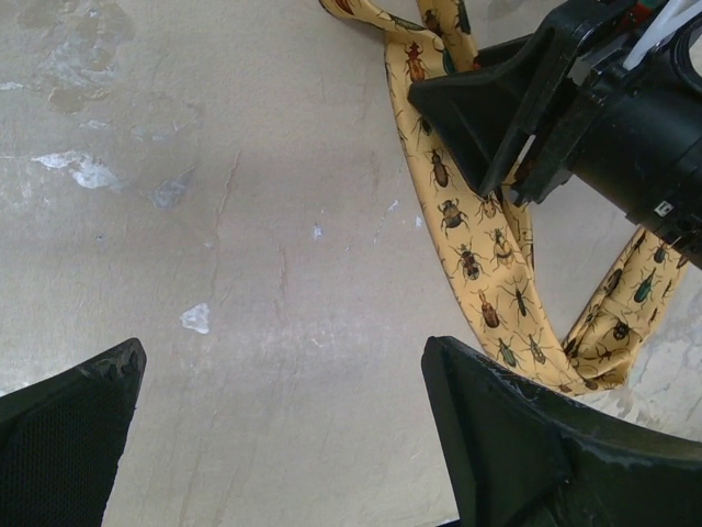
Input: distance from camera to the surface at (664, 448)?
a. 0.21m b. 0.14m c. 0.10m d. 0.07m
Output: d
Input: Of the surface at (93, 419) and the surface at (129, 273), which has the smaller depth?
a. the surface at (129, 273) b. the surface at (93, 419)
Output: b
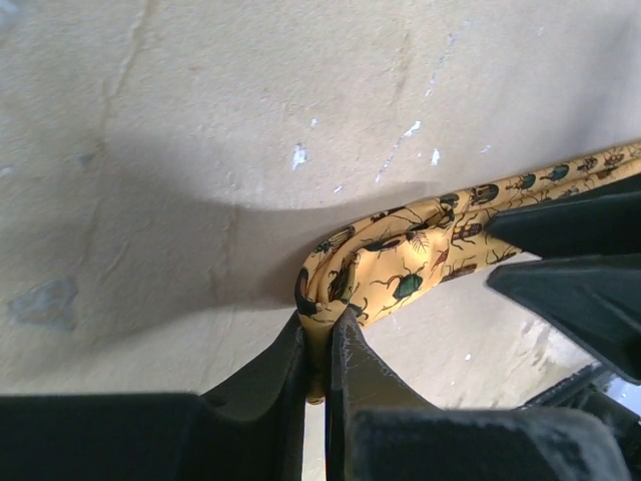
Input: distance from camera to the surface at (119, 329)?
a. 0.14m b. 0.29m
Output: a
Input: Of the surface at (569, 24) and the surface at (528, 404), which has the smaller depth?
a. the surface at (528, 404) b. the surface at (569, 24)
Output: a
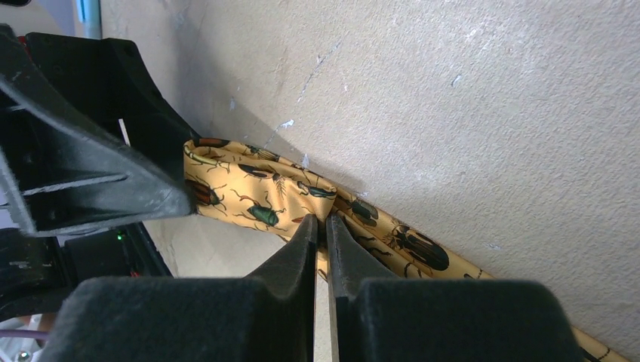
Input: distance from camera to the surface at (369, 274)?
a. 0.08m b. 0.04m
Output: a
Input: Of the surface at (357, 118) and the surface at (132, 228), which has the smaller depth?
a. the surface at (132, 228) b. the surface at (357, 118)
Output: b
